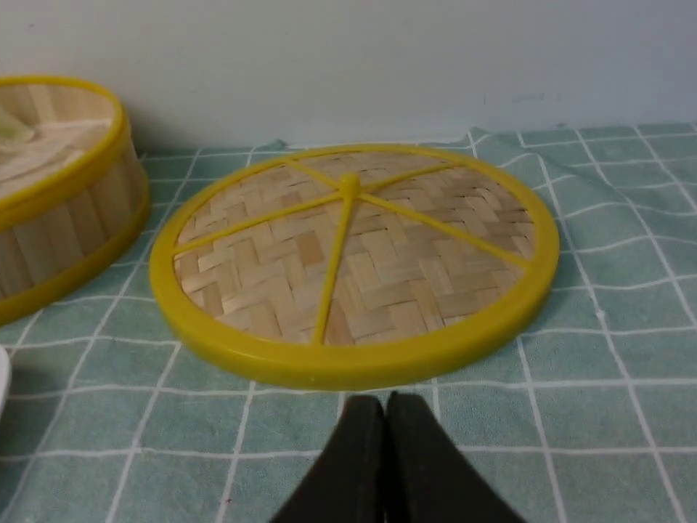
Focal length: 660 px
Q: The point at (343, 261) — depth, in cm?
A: 37.4 centimeters
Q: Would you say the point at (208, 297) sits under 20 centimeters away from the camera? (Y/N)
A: N
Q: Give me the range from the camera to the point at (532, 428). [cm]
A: 29.8 centimeters
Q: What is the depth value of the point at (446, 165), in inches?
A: 18.5 inches
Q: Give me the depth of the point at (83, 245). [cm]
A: 42.1 centimeters
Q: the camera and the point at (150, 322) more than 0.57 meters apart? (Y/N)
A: N
